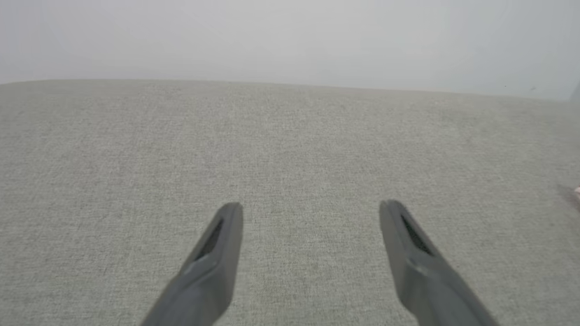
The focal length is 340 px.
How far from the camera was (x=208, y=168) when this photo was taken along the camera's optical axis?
0.275 metres

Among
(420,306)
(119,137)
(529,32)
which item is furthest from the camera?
(529,32)

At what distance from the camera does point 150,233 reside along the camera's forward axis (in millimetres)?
224

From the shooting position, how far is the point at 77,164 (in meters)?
0.278

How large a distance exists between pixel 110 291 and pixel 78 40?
467 millimetres

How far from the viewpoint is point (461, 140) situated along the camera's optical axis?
0.328 m

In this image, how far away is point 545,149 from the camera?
32.7 cm

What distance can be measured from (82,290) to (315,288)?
12.8cm

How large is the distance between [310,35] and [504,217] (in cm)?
42.0

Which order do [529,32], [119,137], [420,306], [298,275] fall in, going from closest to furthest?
[420,306] < [298,275] < [119,137] < [529,32]

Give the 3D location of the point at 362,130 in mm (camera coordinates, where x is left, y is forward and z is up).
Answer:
(-71, 335, 32)

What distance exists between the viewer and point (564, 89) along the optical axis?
0.688m

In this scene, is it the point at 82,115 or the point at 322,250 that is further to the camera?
the point at 82,115

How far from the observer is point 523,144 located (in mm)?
330

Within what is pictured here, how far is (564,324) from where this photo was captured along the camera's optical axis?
7.40 inches

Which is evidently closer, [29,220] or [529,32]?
[29,220]

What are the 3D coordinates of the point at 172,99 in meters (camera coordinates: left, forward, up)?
(0.126, 0.377, 0.069)

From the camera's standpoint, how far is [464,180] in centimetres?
27.9

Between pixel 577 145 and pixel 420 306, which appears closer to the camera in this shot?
pixel 420 306

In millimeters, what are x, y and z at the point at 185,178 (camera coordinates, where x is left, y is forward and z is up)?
(79, 266, -12)

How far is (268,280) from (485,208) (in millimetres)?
173

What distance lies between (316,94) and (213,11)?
23.7 cm

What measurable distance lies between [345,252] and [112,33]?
1.620 feet
